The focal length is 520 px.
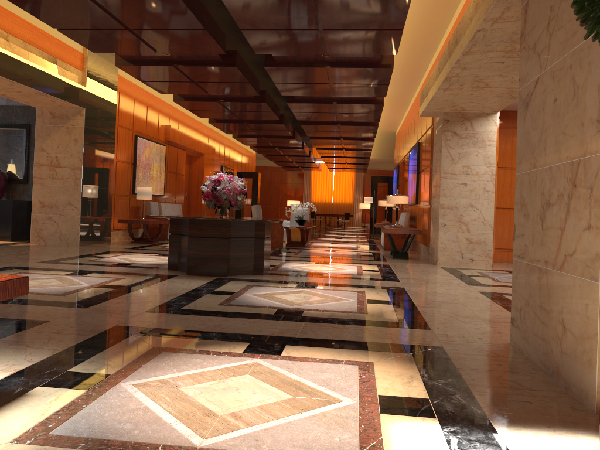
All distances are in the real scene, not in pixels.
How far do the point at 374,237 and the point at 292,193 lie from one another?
15.8 metres

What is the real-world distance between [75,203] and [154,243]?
6.85 ft

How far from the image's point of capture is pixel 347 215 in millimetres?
28343

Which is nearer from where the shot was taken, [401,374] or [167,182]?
[401,374]

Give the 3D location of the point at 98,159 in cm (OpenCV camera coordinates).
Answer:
(-424, -94, 1090)

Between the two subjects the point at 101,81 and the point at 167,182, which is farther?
the point at 167,182

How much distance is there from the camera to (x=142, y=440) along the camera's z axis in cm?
193

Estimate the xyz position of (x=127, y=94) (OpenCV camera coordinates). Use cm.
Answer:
(-410, -262, 1234)

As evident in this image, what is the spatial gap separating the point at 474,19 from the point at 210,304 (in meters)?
3.82

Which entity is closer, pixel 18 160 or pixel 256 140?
pixel 18 160

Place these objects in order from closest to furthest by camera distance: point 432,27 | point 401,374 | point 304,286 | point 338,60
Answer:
1. point 401,374
2. point 304,286
3. point 338,60
4. point 432,27

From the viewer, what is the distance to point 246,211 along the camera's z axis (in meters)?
26.3

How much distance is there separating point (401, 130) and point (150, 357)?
15.9 meters

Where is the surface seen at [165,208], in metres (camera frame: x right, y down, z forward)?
(-3.66, 0.11, 14.13)

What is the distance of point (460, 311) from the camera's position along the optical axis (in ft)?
15.8

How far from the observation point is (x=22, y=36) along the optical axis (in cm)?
846

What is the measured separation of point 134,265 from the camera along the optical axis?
7486 millimetres

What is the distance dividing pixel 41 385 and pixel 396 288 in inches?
173

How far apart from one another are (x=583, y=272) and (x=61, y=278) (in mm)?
5372

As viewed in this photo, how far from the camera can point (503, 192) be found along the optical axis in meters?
10.2

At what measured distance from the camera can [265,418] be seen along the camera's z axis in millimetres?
2173

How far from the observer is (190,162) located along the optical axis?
715 inches

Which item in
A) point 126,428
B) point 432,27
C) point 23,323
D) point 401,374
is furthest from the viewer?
point 432,27
